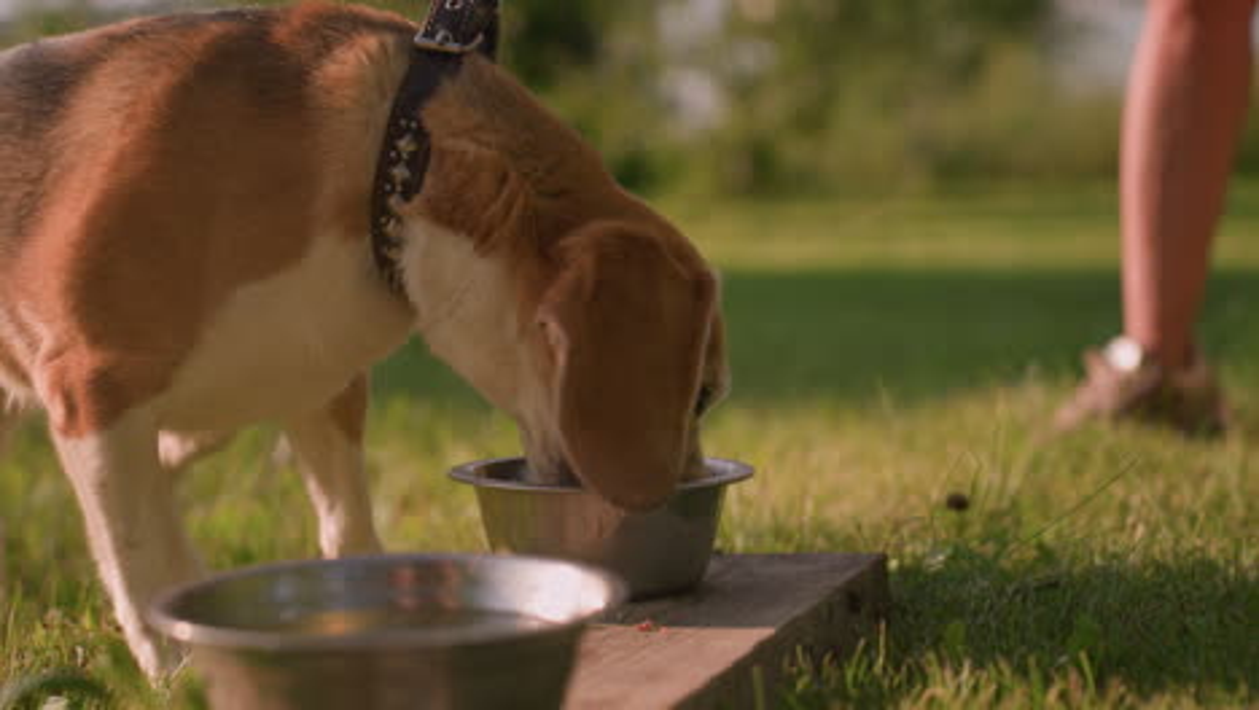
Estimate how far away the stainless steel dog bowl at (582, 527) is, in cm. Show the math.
Edge pixels: (448, 473), (752, 476)
Physical size ≈ 17.1 cm
Size in the image = sqrt((752 - 448)^2 + (476 - 473)^2) = 304 px
Focal length ≈ 3240 px
Depth = focal length * physical size / size in the image = 3240 * 17.1 / 304 = 182.3 cm
